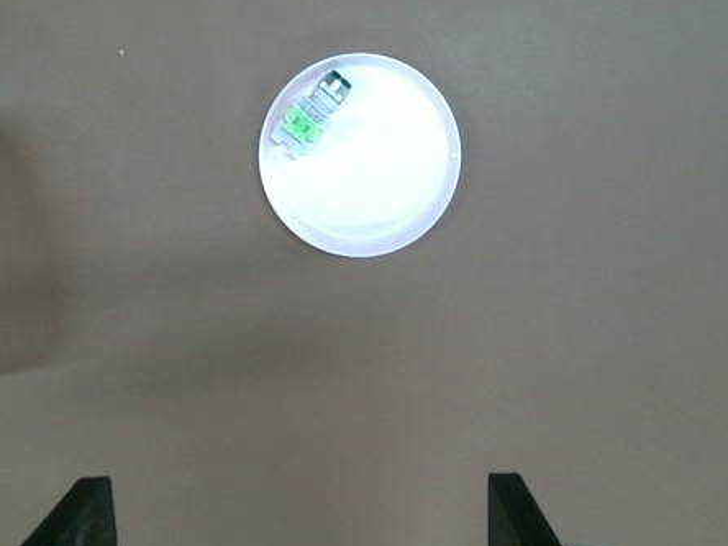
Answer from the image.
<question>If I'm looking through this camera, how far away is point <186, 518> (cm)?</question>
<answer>Close to 66.2 centimeters.</answer>
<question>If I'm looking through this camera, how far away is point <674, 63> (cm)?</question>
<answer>Close to 58.5 centimeters.</answer>
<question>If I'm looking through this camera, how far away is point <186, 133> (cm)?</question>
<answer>Close to 58.7 centimeters.</answer>
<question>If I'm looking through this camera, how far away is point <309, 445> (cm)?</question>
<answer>Close to 64.9 centimeters.</answer>
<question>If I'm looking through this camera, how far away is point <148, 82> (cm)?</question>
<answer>Close to 57.8 centimeters.</answer>
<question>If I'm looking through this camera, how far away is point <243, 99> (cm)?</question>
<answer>Close to 58.3 centimeters.</answer>
